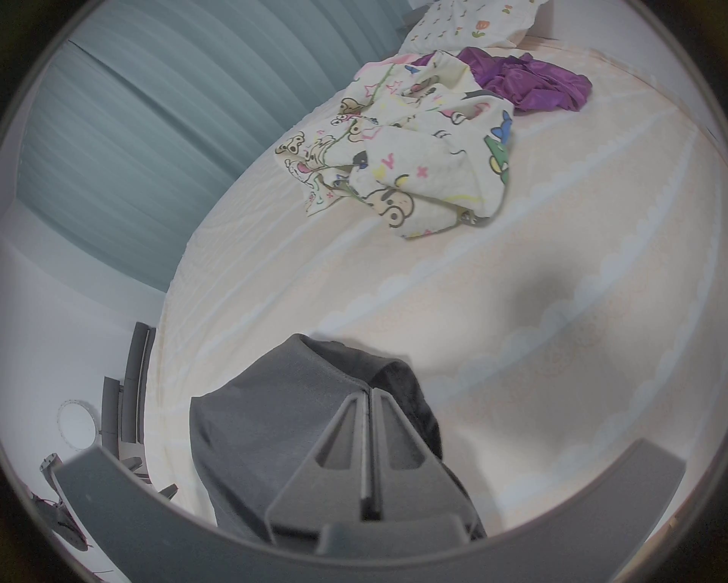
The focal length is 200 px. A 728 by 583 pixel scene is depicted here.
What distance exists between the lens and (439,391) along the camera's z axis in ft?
0.349

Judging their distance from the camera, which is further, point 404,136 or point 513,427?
point 404,136

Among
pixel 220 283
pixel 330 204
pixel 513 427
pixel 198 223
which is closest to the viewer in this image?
pixel 513 427

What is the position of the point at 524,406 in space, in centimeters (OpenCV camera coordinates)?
(8.8, 6.2, 7.9)

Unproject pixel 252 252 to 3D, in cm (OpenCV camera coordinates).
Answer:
(-19.5, -7.0, 31.3)

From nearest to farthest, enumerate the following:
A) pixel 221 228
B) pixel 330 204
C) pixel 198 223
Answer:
pixel 330 204
pixel 221 228
pixel 198 223

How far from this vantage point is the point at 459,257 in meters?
0.131

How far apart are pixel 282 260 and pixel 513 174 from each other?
27.1 cm

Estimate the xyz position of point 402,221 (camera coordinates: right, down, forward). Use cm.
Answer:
(2.8, -5.0, 13.3)

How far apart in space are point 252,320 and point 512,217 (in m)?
0.289

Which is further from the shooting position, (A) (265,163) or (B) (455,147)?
(A) (265,163)

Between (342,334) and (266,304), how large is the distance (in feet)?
0.412

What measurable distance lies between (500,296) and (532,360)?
0.140 feet

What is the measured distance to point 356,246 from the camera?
184 millimetres

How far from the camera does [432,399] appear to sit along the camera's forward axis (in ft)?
0.349

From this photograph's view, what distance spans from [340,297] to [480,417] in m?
0.135

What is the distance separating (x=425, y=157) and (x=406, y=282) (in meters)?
0.085

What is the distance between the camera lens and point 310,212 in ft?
0.838

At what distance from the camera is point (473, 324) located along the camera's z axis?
0.111 metres

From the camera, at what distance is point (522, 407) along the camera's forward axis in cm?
8.0

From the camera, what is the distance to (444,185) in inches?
4.15

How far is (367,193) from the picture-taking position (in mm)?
147

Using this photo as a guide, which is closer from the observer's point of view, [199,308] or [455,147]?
[455,147]
